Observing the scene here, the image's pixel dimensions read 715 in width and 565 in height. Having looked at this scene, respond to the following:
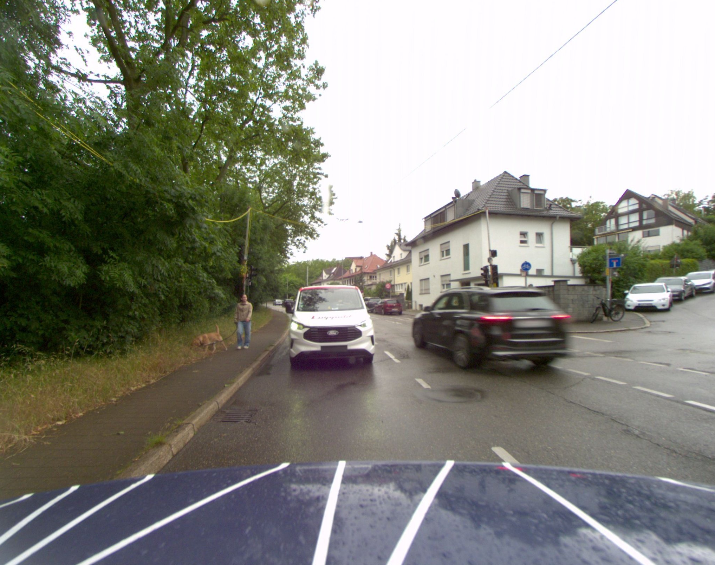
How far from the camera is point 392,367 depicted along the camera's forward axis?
25.3ft

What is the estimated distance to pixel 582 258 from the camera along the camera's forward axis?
22.7 m

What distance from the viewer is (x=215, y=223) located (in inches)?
505

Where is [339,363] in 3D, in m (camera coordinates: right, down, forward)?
(-0.47, 2.07, 7.97)

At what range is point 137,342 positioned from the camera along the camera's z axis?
806 cm

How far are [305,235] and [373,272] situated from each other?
46.7 m

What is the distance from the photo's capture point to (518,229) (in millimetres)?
25320

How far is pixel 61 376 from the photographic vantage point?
4.72 meters

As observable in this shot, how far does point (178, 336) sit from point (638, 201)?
6788 cm

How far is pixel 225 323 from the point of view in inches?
474

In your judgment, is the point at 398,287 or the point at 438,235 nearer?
the point at 438,235

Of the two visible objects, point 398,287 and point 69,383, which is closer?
point 69,383

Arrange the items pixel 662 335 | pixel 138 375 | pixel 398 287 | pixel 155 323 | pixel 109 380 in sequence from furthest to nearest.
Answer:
1. pixel 398 287
2. pixel 662 335
3. pixel 155 323
4. pixel 138 375
5. pixel 109 380

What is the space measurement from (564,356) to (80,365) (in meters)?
9.06

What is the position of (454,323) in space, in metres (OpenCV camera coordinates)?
(2.15, 0.93, 7.24)

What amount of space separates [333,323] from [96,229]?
16.1 feet

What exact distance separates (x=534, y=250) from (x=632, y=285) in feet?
20.9

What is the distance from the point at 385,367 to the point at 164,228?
5534 millimetres

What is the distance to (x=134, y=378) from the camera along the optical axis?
5196 mm

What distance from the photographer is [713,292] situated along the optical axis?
24136mm

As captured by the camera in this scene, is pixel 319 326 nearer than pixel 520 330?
No

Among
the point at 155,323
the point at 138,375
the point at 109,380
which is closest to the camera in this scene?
the point at 109,380

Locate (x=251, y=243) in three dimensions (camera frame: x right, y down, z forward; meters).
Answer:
(-5.68, -2.04, 16.89)
